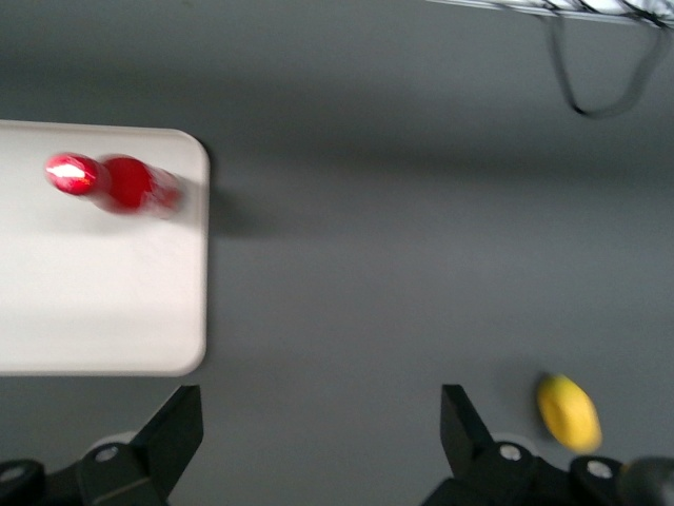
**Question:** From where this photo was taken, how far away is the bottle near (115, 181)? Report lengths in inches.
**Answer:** 12.2 in

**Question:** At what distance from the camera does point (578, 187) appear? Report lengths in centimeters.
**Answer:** 50.5 cm

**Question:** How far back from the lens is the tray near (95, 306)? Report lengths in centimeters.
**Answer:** 44.9 cm

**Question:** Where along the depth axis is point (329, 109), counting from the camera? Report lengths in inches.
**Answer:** 18.4 in

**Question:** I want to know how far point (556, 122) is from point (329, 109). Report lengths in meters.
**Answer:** 0.282 m

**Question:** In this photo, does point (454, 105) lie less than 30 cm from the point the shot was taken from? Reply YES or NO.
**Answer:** NO

